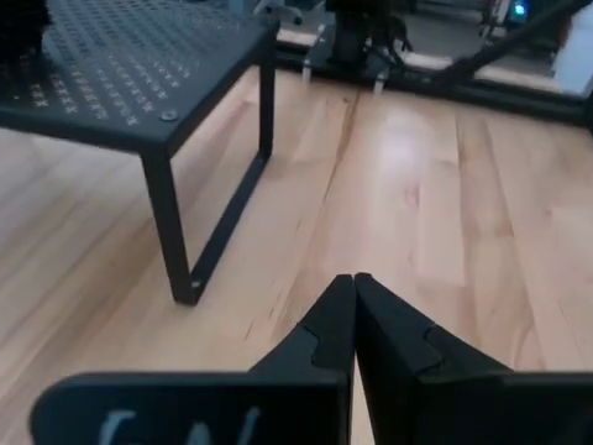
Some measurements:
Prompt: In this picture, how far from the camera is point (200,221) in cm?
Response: Around 35.6 cm.

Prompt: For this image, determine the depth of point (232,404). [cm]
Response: Close to 3.4 cm.

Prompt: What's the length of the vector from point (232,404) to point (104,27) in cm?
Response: I'd say 33.3 cm.

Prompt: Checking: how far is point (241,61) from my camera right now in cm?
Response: The camera is 27.7 cm from point (241,61).

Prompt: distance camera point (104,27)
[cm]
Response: The camera is 29.6 cm from point (104,27).

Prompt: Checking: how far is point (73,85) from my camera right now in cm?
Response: I'd estimate 22.7 cm.

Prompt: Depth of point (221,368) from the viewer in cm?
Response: Estimated at 25.7 cm.

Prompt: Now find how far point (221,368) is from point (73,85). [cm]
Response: They're about 18.7 cm apart.

